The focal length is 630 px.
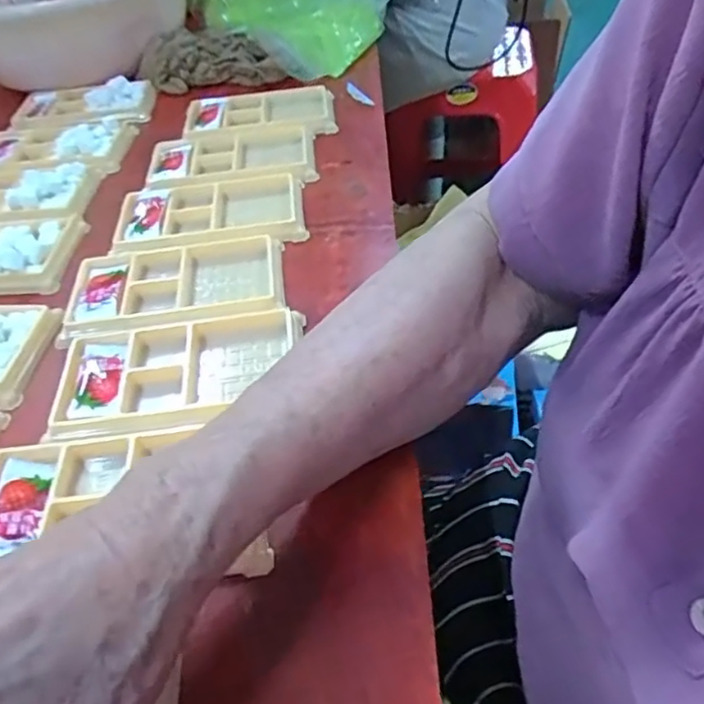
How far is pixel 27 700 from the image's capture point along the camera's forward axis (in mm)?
154

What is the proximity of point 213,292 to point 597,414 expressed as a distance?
0.239 m

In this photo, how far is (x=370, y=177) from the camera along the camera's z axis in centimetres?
49.1

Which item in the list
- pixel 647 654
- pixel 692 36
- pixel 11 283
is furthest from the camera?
pixel 11 283

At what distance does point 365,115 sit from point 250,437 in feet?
1.447

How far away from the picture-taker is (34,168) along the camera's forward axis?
512mm

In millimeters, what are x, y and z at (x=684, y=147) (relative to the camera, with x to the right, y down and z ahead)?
(108, -66, 214)

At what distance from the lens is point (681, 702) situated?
22.9cm

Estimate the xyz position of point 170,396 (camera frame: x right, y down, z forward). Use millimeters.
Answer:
(-99, 24, 341)

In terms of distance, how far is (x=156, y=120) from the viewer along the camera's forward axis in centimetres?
59.4

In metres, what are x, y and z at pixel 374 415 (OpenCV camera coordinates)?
(0.009, 0.024, 0.245)

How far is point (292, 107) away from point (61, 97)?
236mm

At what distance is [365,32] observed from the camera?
0.667 meters

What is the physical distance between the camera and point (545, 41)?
142.2cm

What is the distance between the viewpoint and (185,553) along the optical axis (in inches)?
7.19

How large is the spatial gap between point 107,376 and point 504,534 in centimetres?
24.1

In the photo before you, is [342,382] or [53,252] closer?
[342,382]

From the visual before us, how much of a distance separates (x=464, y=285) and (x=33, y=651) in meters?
0.201

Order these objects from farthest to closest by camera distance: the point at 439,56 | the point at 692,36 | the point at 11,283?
the point at 439,56 > the point at 11,283 > the point at 692,36

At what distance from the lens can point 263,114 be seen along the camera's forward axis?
56.6cm

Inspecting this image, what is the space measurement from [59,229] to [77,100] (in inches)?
9.17

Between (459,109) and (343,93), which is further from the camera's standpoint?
(459,109)
